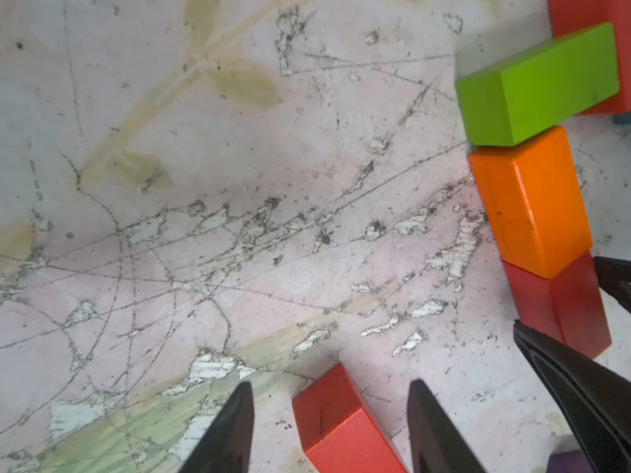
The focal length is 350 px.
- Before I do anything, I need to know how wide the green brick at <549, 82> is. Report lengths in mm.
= 32
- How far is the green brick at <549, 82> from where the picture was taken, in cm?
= 14.2
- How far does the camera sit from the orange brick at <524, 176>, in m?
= 0.146
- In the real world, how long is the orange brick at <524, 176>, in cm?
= 6.1
